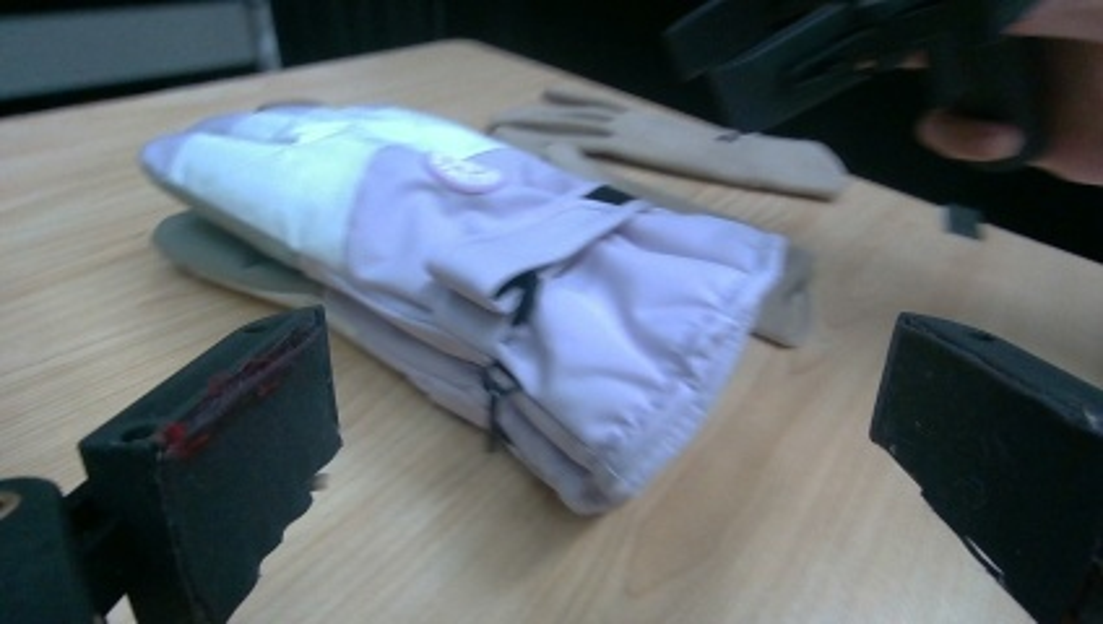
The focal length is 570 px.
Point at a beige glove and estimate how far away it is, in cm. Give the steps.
Position in the image: (682, 146)
Endpoints: (503, 112), (844, 169)
Span in pixels = sqrt((844 - 503)^2 + (169 - 112)^2) = 346 px
Real span: about 24.5 cm
Distance from the camera = focal length * real span / span in pixels = 570 * 24.5 / 346 = 40.4 cm
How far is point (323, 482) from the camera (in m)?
0.181
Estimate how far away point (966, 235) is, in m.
0.357
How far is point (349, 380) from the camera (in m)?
0.218
